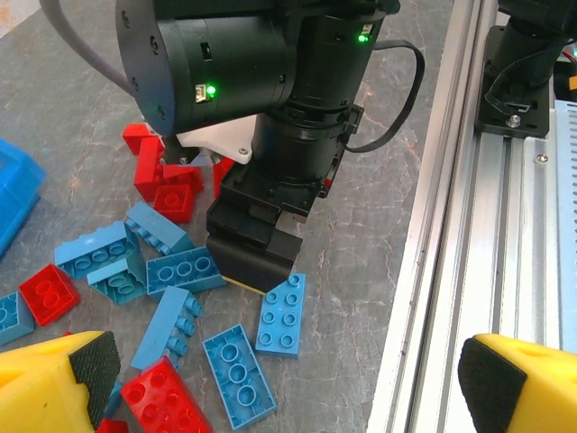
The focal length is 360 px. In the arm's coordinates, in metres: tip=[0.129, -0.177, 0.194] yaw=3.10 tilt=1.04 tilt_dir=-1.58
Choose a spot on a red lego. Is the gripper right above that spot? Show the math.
Red lego: at (49, 293)
Going straight down, the gripper lands at: (306, 413)
Offset right in the picture ≈ -0.215 m
Offset up in the picture ≈ 0.088 m
Picture right, in the arm's axes = (cos(yaw), sin(yaw)) = (cos(3.10), sin(3.10)) = (-0.999, 0.042)
Picture up, in the arm's axes = (-sin(yaw), cos(yaw)) = (-0.042, -0.999)
Move = offset right × picture right + offset up × picture up = -0.215 × (-0.999, 0.042) + 0.088 × (-0.042, -0.999) = (0.211, -0.097) m
Target = tip + move = (0.129, -0.177) + (0.211, -0.097) = (0.340, -0.274) m
Length of the move = √(0.211² + (-0.097)²) = 0.232 m
Lined up (within 0.02 m)? 0.232 ≥ 0.02, so no
